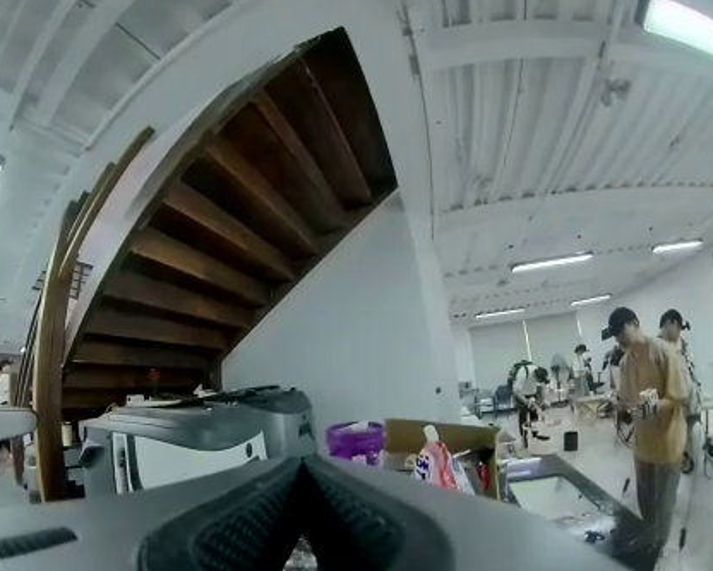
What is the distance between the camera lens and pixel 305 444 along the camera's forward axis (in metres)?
1.32

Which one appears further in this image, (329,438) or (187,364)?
(187,364)

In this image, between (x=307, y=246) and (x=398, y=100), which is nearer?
(x=398, y=100)

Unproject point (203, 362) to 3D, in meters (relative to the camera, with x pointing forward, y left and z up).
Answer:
(1.872, 1.301, -0.635)

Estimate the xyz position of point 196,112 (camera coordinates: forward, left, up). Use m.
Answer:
(0.946, 0.671, 0.819)

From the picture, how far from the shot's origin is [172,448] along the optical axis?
20.16 inches

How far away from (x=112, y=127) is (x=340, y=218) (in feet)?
4.80

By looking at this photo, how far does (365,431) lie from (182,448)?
526 mm

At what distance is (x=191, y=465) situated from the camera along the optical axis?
1.689ft

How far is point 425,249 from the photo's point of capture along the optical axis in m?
2.19

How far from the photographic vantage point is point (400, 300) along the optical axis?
1.77m

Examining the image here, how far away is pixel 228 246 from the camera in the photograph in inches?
52.63

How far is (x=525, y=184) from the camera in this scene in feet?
7.01

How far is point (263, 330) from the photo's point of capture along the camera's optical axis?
1.92 meters

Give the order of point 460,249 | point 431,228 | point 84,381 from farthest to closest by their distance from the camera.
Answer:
point 460,249, point 431,228, point 84,381

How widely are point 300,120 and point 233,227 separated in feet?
2.13

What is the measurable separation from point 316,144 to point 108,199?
116.2 cm

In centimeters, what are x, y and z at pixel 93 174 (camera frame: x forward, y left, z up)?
(99.9, 144.9, 73.6)

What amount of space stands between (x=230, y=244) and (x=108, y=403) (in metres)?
1.53

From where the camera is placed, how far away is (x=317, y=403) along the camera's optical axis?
5.464ft

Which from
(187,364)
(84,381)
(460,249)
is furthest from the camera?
(460,249)

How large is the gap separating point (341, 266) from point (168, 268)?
1.16 metres

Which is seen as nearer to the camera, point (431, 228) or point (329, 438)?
point (329, 438)
